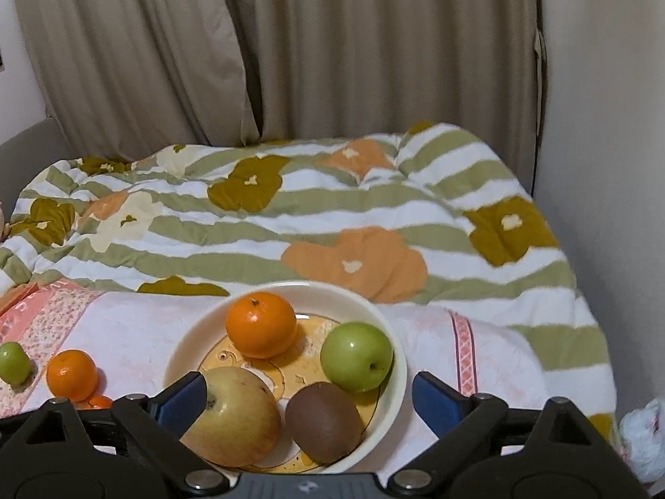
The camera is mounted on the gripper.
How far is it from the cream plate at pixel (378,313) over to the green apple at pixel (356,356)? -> approx. 6.2 centimetres
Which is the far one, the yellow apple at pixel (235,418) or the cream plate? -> the cream plate
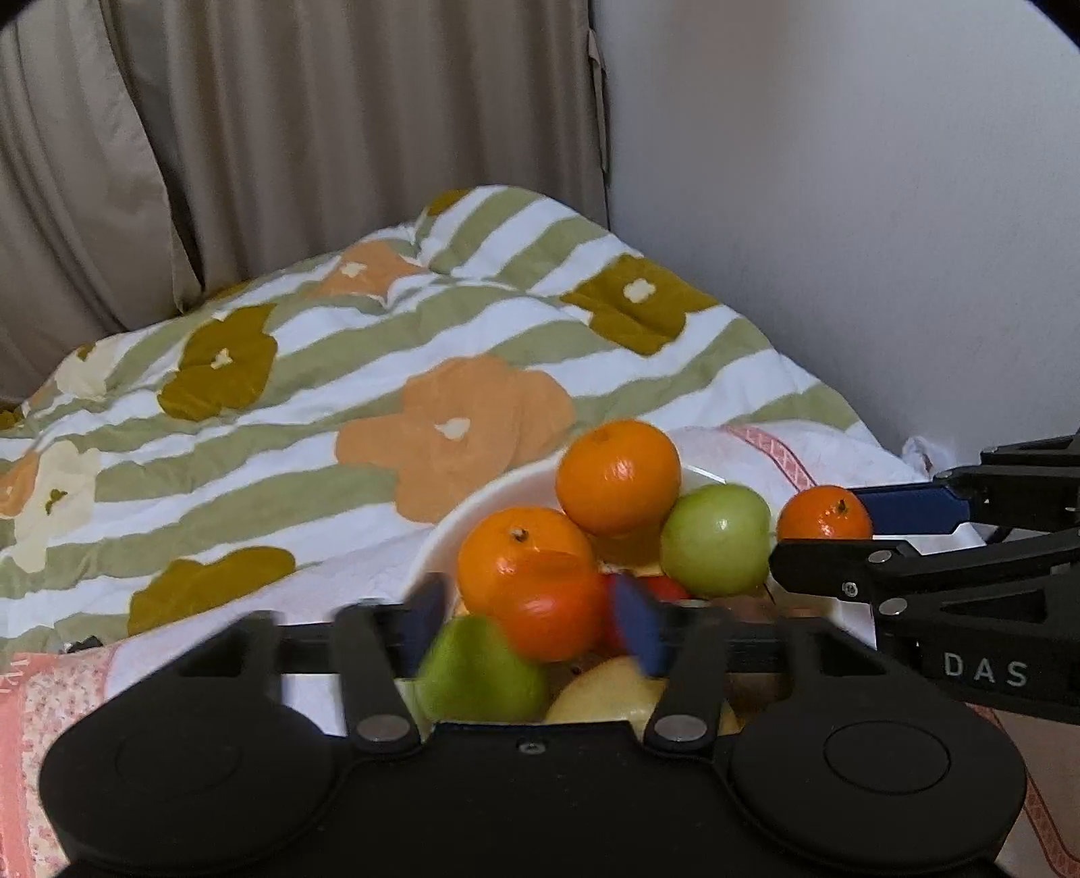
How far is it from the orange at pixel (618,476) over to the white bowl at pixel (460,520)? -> approx. 7.9 centimetres
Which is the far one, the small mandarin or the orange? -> the orange
